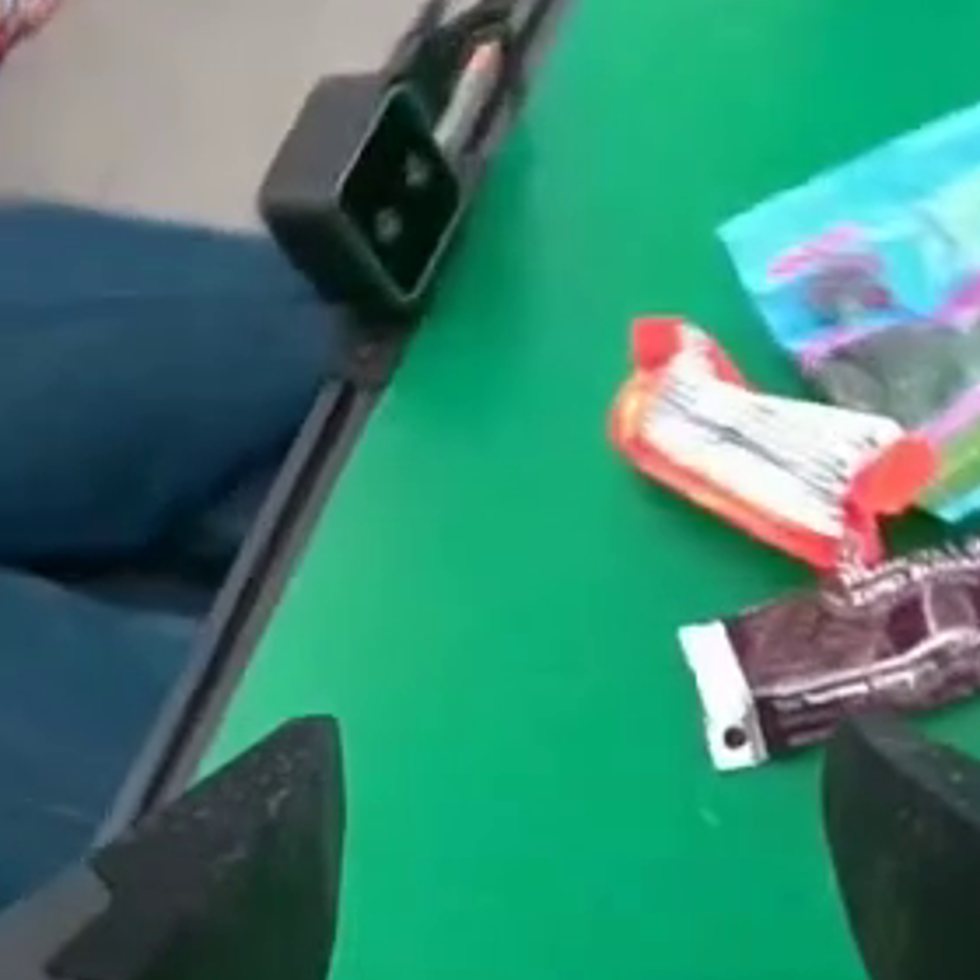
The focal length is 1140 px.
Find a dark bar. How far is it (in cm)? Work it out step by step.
Location: (894, 645)
Edge pixels: (865, 567), (910, 710)
Size in pixels = √((910 − 865)² + (710 − 567)²) = 150 px
True size ≈ 3.1 cm
Depth = focal length × true size ÷ size in pixels = 1140 × 3.1 ÷ 150 = 23.6 cm
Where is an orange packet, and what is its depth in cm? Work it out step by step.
Location: (754, 456)
Edge pixels: (722, 516), (781, 398)
Size in pixels = √((781 − 722)² + (516 − 398)²) = 132 px
True size ≈ 2.8 cm
Depth = focal length × true size ÷ size in pixels = 1140 × 2.8 ÷ 132 = 24.2 cm
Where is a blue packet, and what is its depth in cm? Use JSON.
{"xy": [946, 281], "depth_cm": 25.5}
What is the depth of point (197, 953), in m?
0.067
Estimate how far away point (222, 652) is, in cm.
30.2
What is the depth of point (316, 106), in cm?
29.0
